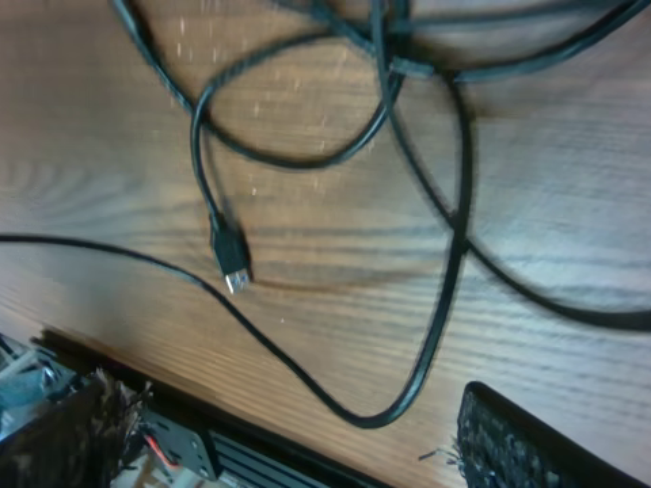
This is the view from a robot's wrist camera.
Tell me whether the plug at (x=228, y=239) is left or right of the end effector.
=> left
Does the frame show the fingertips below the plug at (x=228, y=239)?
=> yes
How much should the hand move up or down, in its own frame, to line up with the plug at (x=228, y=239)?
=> 0.026 m down
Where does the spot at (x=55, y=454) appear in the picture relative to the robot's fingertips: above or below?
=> below
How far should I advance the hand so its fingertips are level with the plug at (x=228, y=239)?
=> approx. 0.144 m
